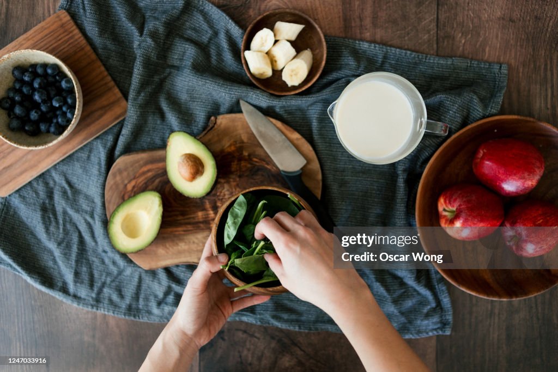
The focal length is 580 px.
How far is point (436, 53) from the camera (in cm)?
81.7
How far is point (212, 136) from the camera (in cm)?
79.5
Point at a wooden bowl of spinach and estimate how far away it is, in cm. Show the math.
Position in the image: (244, 238)
Opposite edges: (239, 290), (261, 186)
Size in pixels = √((261 - 239)² + (290 - 186)²) = 106 px
Physical size ≈ 12.8 cm
Distance = focal length · physical size / size in pixels = 580 · 12.8 / 106 = 70.0 cm
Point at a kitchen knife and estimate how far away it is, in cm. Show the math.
Position in the image: (285, 159)
Opposite edges: (242, 100), (332, 232)
Size in pixels = √((332 - 242)² + (232 - 100)²) = 160 px
Physical size ≈ 21.4 cm
Distance = focal length · physical size / size in pixels = 580 · 21.4 / 160 = 77.6 cm
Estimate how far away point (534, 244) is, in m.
0.729
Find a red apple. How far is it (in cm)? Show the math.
Position in the image: (508, 166)
Opposite edges: (472, 160), (543, 171)
Size in pixels = √((543 - 472)² + (171 - 160)²) = 72 px
Physical size ≈ 9.1 cm
Distance = focal length · physical size / size in pixels = 580 · 9.1 / 72 = 73.3 cm
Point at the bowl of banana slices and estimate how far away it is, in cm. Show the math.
Position in the image: (283, 51)
Opposite edges: (282, 95), (284, 8)
Size in pixels = √((284 - 282)² + (95 - 8)²) = 87 px
Physical size ≈ 11.8 cm
Distance = focal length · physical size / size in pixels = 580 · 11.8 / 87 = 78.7 cm
